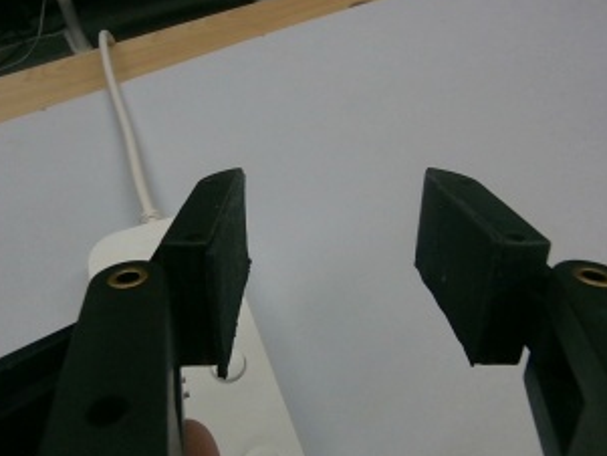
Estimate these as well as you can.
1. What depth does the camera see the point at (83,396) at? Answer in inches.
Roughly 2.1 inches.
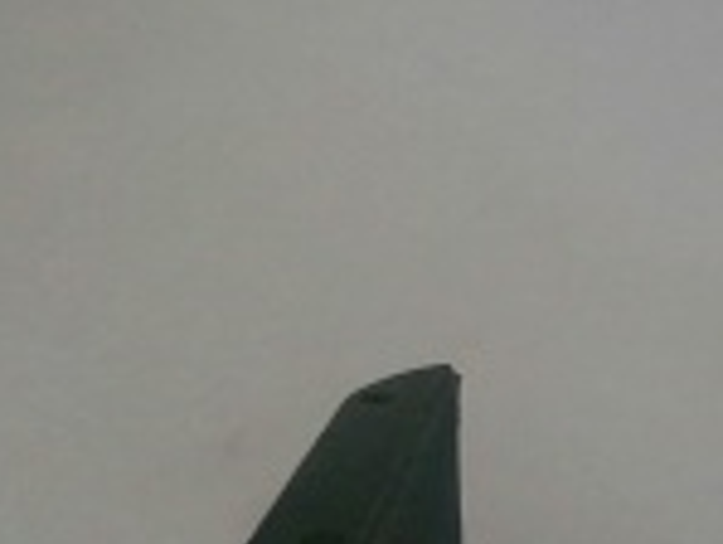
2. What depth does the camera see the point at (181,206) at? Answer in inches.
Roughly 9.9 inches.
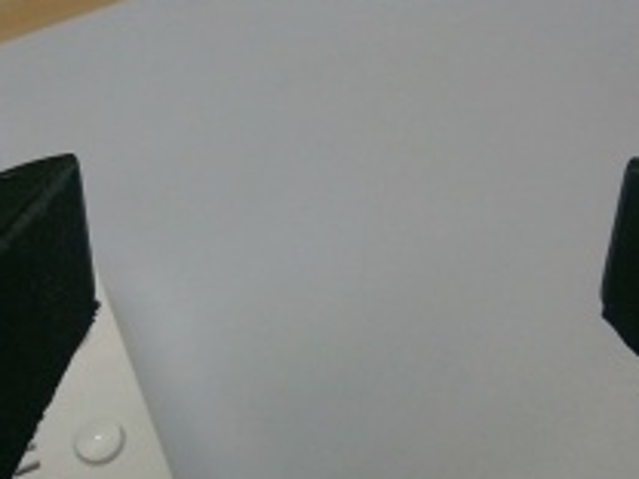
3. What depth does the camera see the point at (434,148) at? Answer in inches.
Roughly 14.0 inches.
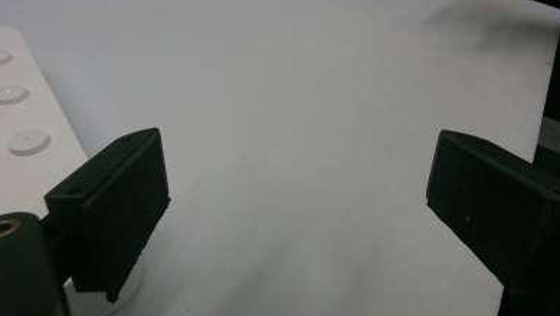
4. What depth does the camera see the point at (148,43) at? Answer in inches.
Roughly 10.8 inches.
